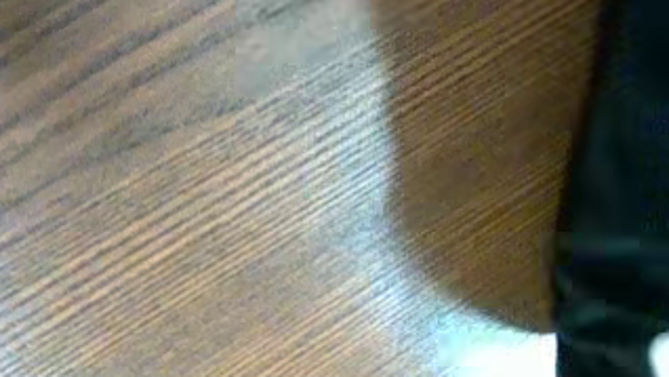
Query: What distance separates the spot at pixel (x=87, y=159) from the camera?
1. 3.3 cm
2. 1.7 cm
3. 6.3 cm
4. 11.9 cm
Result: 4
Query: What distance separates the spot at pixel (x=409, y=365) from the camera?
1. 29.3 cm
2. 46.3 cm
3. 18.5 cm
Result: 3
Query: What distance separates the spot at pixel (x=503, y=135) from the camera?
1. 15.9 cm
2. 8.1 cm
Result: 1
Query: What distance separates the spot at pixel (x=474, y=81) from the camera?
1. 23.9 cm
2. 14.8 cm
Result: 2
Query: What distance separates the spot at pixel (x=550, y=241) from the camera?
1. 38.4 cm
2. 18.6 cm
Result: 2
